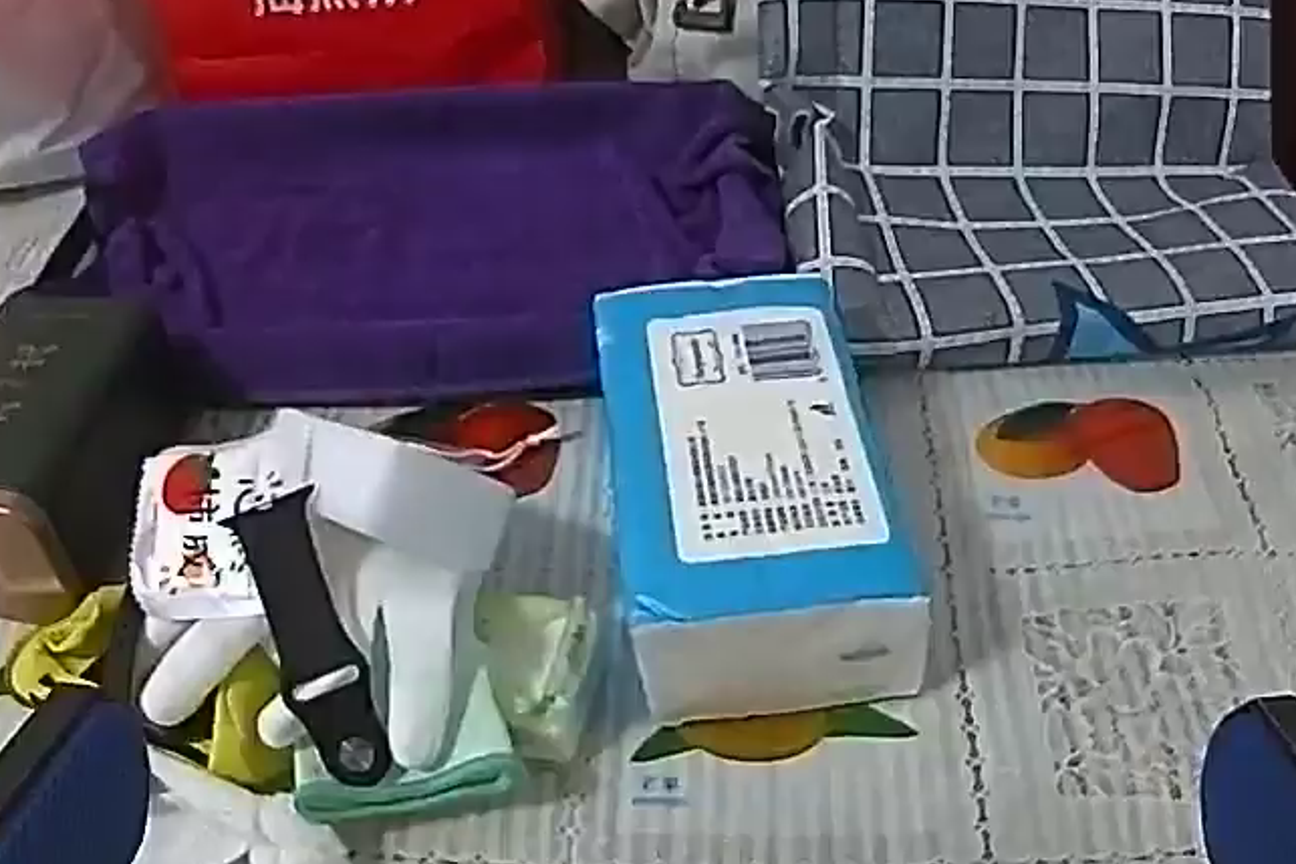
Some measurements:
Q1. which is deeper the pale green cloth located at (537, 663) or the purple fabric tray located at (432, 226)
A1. That's the purple fabric tray.

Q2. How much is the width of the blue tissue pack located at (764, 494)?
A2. About 89mm, judging by the image.

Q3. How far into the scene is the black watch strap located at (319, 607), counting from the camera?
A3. Around 351mm.

